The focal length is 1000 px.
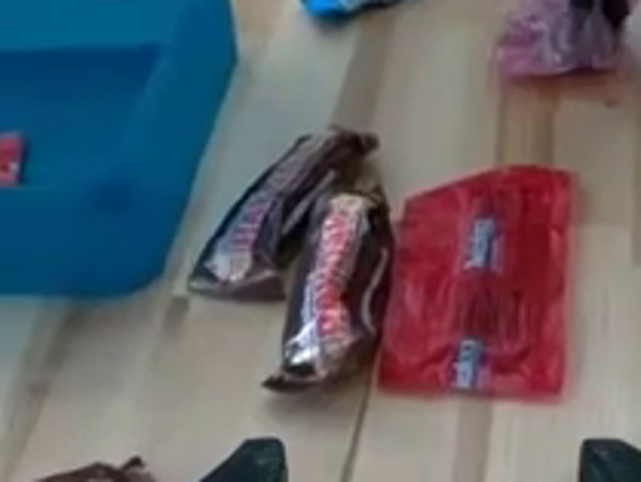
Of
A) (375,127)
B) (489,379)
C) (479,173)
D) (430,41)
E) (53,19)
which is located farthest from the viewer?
(53,19)

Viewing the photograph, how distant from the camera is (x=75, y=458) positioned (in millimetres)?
349

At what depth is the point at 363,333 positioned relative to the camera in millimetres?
343

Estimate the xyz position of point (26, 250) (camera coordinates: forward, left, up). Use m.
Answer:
(0.384, 0.113, -0.004)

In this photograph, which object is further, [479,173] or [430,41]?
[430,41]

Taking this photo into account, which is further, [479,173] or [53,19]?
[53,19]

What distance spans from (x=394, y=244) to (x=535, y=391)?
0.082 meters

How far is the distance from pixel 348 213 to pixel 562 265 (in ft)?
0.267

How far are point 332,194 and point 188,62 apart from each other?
0.087 metres

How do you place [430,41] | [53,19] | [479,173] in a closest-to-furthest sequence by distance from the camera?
[479,173] → [430,41] → [53,19]

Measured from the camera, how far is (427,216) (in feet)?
1.271

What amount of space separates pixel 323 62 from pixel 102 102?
0.358 ft

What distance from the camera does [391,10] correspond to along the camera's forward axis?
1.642 ft

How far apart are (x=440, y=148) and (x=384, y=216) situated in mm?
62

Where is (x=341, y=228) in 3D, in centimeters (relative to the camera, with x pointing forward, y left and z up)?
(36.7, -0.8, 0.4)

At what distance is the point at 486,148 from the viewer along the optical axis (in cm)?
42.0

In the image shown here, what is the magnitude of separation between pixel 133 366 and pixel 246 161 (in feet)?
0.371

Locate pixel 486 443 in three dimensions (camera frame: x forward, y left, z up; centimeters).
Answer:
(32.2, -5.4, -6.7)

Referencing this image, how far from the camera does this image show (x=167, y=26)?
1.662 feet

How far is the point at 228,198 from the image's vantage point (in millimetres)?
428

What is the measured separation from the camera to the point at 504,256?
365 millimetres

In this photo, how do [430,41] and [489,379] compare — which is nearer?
[489,379]

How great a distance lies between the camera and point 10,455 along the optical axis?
1.164 feet
